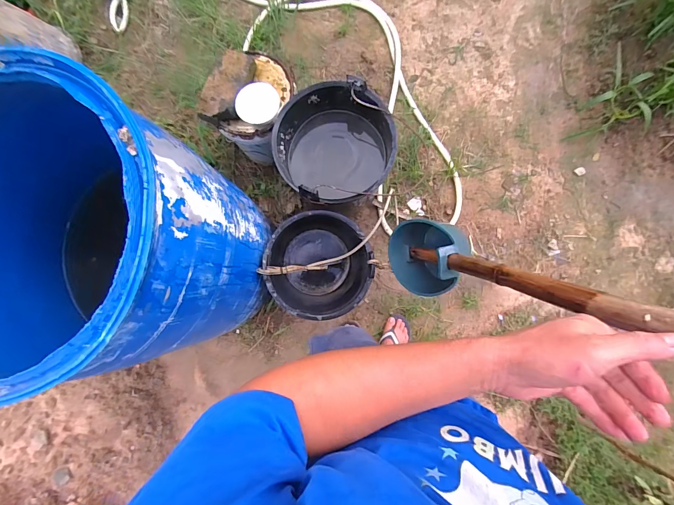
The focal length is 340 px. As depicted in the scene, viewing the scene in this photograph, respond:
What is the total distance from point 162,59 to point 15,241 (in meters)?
0.931

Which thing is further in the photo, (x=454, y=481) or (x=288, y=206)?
(x=288, y=206)

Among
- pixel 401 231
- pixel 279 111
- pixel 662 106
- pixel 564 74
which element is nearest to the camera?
pixel 401 231

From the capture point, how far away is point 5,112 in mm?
721

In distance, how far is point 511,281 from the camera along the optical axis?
0.520 meters

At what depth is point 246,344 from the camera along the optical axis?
1.333m

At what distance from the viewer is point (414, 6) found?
56.90 inches

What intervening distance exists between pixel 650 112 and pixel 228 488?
164.3cm

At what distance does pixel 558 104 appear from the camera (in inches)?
54.92

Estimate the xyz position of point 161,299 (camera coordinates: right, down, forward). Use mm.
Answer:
(-310, 83, 593)

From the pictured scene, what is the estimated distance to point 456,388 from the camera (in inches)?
12.05

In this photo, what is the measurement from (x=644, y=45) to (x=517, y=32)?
1.498 feet

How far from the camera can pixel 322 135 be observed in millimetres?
1209

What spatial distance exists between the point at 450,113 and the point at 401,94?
0.703 feet

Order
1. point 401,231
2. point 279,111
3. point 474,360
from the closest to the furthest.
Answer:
1. point 474,360
2. point 401,231
3. point 279,111

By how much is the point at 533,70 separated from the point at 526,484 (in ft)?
5.350

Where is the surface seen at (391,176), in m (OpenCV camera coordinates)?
(0.220, -0.307, 1.360)

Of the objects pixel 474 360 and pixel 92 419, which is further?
pixel 92 419

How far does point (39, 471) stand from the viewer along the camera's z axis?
122.6cm

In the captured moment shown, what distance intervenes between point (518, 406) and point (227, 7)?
1965 mm

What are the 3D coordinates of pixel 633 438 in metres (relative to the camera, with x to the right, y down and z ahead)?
(0.261, 0.164, 0.297)

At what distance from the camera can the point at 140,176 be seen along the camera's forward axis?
52.9 centimetres

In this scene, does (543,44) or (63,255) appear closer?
(63,255)
